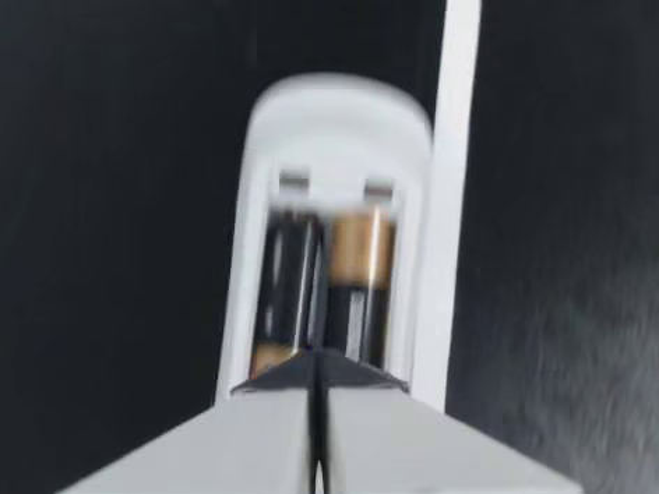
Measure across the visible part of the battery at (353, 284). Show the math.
Physical size ≈ 1.4 cm
Edge pixels: (329, 282), (388, 288)
Size in pixels = √((388 - 329)² + (288 - 282)²) = 59 px
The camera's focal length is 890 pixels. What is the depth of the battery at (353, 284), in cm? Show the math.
Distance = focal length · physical size / size in pixels = 890 · 1.4 / 59 = 21.1 cm
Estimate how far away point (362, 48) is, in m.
0.25
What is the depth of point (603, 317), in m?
0.24
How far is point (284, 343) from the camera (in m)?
0.21
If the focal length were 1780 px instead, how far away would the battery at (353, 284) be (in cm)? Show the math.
Distance = focal length · physical size / size in pixels = 1780 · 1.4 / 59 = 42.2 cm
